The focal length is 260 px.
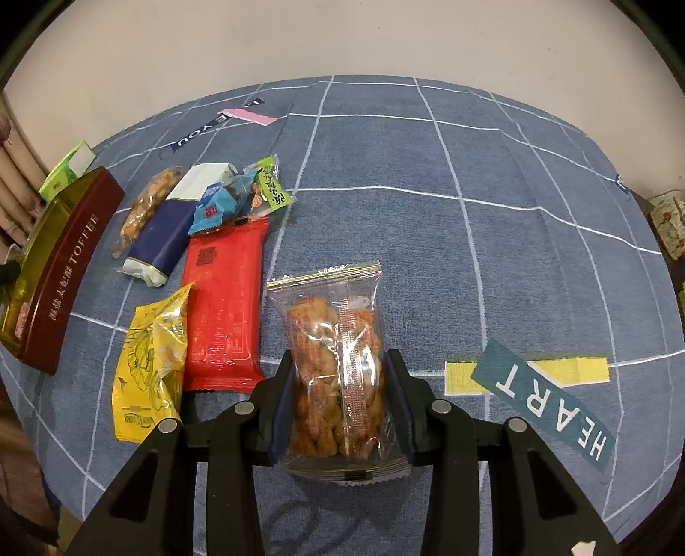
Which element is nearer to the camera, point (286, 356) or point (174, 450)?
point (174, 450)

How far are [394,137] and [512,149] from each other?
0.132 metres

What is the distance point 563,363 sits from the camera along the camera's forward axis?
0.114 metres

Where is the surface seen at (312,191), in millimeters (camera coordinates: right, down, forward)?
(-21, -73, 184)

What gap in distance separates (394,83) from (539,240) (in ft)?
0.979

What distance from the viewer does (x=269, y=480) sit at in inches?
3.99

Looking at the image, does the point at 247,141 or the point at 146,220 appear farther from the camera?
the point at 247,141

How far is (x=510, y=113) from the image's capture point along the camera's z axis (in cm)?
25.0

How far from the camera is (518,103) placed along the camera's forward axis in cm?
27.3

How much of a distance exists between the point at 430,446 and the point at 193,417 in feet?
0.400

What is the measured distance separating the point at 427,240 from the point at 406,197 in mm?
39

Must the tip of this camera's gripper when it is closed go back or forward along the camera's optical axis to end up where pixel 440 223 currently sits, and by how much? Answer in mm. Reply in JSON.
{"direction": "forward", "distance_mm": 35}

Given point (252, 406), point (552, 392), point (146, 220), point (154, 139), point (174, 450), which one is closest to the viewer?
point (174, 450)

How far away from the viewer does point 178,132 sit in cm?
27.6

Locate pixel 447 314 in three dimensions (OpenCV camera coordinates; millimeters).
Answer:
(57, 13, 136)

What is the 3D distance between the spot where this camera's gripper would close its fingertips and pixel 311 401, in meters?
0.033

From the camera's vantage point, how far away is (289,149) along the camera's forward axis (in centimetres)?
21.4

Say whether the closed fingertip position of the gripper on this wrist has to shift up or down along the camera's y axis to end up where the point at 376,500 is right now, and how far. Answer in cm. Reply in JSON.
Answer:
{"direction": "down", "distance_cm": 6.2}

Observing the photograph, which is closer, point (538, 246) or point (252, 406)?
point (252, 406)

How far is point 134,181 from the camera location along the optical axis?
235 mm

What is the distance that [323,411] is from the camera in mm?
99

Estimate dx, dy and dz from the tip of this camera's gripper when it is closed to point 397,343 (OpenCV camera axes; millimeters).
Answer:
(27, -10, 1)

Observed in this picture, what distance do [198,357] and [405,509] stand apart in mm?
129

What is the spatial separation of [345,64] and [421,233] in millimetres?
344

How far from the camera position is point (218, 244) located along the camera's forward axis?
15.3 cm

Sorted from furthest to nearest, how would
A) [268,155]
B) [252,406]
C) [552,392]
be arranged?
1. [268,155]
2. [552,392]
3. [252,406]

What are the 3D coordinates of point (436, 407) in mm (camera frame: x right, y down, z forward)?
(30, 37, 75)
